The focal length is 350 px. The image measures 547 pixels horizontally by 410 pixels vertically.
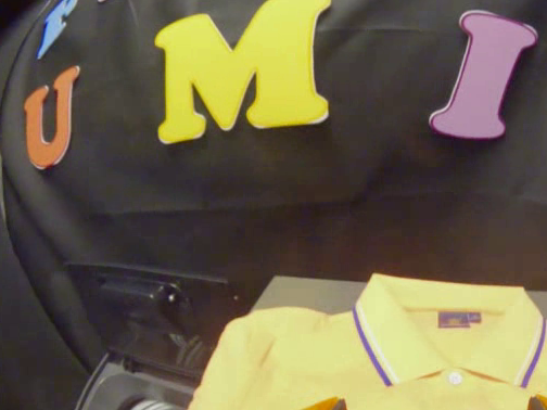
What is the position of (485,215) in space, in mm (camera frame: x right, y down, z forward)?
(393, 14, 569)

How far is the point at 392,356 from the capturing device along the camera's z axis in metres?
0.215

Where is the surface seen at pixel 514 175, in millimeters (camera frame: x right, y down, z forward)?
(424, -79, 523)

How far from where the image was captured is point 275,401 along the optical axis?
204mm

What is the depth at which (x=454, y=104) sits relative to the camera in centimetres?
52.9

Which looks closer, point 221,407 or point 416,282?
point 221,407

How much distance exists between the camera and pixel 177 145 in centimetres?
74.6

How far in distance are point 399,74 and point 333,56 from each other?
124 millimetres

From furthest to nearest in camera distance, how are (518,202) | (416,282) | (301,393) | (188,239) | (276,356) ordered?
(188,239), (518,202), (416,282), (276,356), (301,393)

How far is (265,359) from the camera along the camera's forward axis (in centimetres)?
25.2

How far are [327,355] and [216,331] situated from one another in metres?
0.241

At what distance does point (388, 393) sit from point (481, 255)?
0.533 m

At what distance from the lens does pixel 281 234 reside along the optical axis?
74.0 cm

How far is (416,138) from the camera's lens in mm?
575

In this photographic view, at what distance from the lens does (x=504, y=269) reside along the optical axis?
57.7 centimetres

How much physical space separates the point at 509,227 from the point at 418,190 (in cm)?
20.0

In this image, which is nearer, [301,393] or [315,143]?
[301,393]
